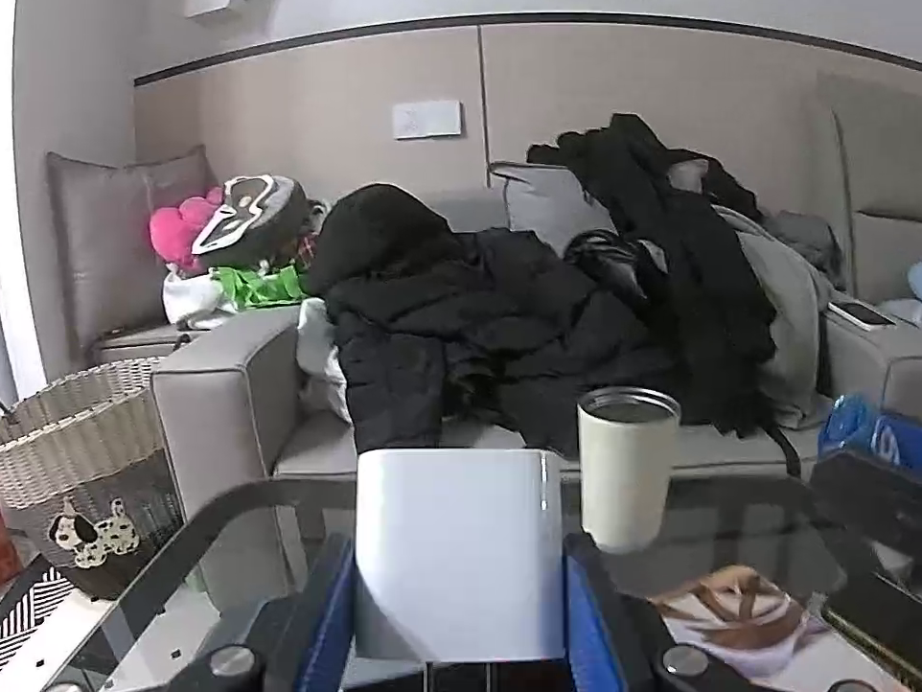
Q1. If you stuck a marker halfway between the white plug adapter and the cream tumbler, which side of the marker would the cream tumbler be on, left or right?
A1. right

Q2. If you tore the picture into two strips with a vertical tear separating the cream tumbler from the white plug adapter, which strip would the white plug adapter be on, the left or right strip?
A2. left

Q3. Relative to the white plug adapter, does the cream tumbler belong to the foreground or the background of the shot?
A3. the background

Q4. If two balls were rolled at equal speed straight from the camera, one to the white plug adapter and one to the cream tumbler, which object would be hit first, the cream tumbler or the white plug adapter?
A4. the white plug adapter

